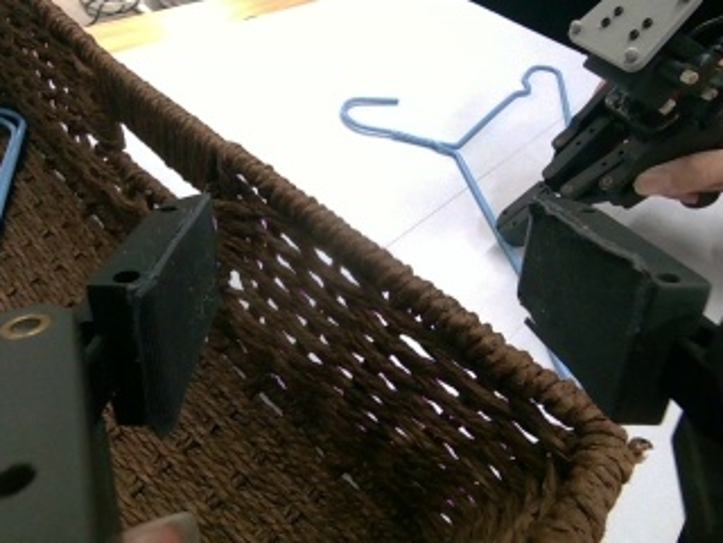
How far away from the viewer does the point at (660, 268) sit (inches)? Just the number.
3.2
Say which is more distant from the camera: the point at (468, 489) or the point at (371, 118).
point at (371, 118)
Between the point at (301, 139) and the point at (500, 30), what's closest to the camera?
point at (301, 139)
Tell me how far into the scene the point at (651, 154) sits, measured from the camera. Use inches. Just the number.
10.7
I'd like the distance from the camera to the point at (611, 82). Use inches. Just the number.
11.0
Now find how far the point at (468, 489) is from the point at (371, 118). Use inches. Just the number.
12.5
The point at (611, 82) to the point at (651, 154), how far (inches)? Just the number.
1.8
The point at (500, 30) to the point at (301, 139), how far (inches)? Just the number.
13.6
